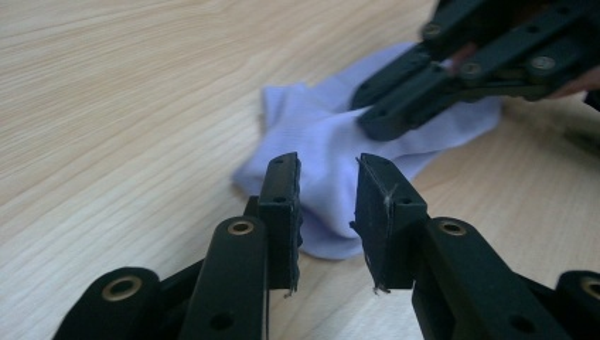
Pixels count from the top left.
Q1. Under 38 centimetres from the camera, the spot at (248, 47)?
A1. Yes

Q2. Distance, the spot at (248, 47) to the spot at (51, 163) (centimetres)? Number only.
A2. 12.8

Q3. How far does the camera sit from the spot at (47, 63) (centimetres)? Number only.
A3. 16.7

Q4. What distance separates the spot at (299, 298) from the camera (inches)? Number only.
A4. 5.1

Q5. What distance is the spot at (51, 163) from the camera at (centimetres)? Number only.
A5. 13.9

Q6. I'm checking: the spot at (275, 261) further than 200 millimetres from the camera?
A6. No

